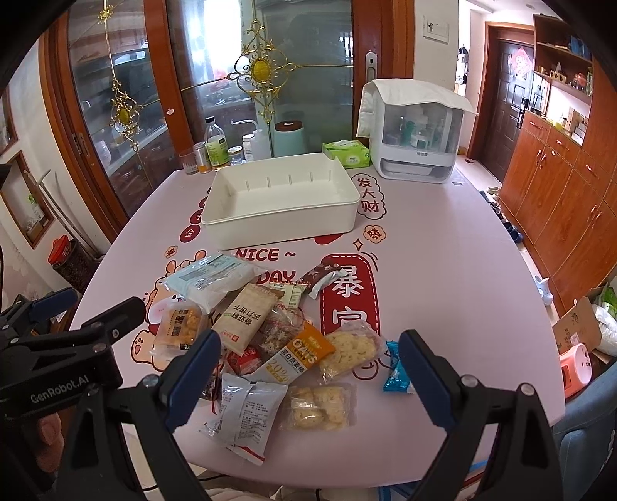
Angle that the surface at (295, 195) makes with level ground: 2°
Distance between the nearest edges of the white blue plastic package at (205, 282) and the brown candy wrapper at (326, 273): 6.3 centimetres
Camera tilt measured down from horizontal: 47°
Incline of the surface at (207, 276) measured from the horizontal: 29°
